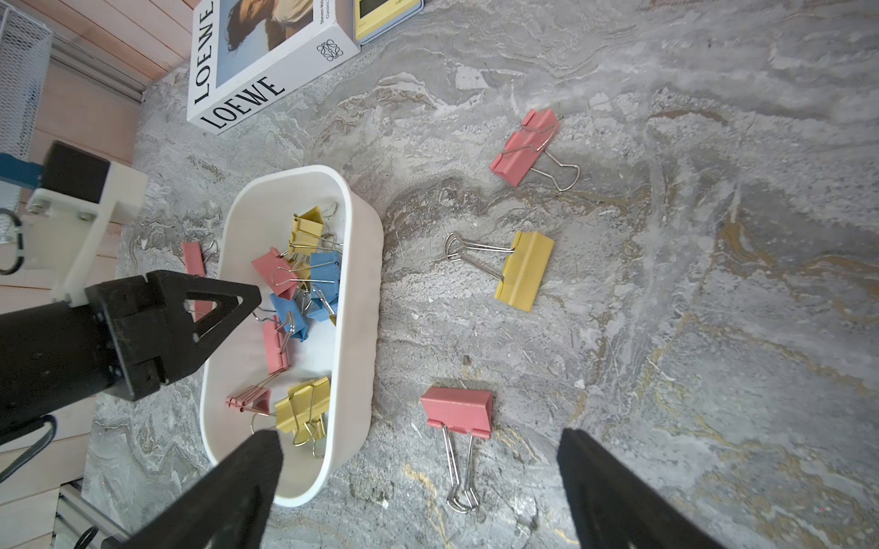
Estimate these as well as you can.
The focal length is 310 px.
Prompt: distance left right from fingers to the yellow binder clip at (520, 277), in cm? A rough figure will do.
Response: right: 7 cm

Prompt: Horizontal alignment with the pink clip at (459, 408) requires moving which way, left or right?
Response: right

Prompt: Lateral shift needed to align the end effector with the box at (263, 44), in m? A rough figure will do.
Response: left: 0.19 m

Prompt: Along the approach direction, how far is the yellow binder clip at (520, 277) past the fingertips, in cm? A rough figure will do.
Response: 13 cm

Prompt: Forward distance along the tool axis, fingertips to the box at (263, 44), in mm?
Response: 373 mm

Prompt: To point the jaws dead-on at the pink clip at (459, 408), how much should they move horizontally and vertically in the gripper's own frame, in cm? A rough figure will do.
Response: right: 3 cm and down: 10 cm

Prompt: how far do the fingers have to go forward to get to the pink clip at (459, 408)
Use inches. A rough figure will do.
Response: 4 in

